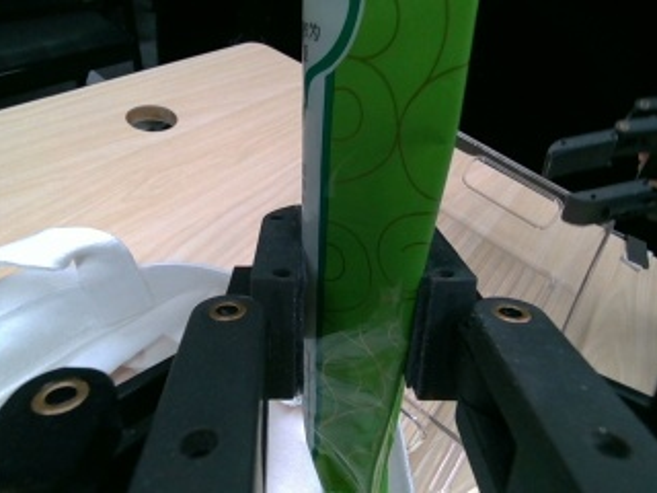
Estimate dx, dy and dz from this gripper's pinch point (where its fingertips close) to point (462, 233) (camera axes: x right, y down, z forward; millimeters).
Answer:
(120, -15, 313)

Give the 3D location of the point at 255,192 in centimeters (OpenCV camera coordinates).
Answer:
(-6.6, -4.9, 40.1)

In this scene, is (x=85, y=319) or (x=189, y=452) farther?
(x=85, y=319)

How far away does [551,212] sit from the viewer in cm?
48.4

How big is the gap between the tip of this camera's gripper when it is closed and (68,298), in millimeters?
139

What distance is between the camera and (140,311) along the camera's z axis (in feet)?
0.666

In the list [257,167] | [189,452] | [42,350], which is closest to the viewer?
[189,452]

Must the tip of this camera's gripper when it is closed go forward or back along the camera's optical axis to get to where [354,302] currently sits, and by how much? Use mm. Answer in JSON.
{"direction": "back", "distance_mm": 29}

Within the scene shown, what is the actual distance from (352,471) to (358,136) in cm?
7.7

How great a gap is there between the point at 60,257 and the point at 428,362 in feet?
0.471

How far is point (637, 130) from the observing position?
0.266 metres

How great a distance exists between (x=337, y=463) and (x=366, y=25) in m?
0.090

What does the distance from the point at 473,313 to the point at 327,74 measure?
1.83 inches

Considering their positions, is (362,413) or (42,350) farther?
(42,350)

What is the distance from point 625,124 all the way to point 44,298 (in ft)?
1.064

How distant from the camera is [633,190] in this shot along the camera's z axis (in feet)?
0.786

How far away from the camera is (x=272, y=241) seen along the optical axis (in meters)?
0.095

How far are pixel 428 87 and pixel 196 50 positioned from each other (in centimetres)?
156.8

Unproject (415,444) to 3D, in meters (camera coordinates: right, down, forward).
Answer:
(0.053, 0.122, 0.274)

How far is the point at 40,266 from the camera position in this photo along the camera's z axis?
0.160 metres

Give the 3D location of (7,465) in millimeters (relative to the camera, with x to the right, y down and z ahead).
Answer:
(-36, 24, 48)

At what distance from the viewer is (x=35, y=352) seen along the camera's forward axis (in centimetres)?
18.3

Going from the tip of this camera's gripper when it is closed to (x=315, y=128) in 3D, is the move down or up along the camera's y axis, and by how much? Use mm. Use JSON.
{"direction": "up", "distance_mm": 20}

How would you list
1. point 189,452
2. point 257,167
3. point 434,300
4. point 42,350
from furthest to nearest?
point 257,167
point 42,350
point 434,300
point 189,452

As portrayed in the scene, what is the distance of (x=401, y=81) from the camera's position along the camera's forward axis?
6.4cm

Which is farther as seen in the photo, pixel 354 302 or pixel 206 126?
pixel 206 126

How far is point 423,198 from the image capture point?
7.3 centimetres
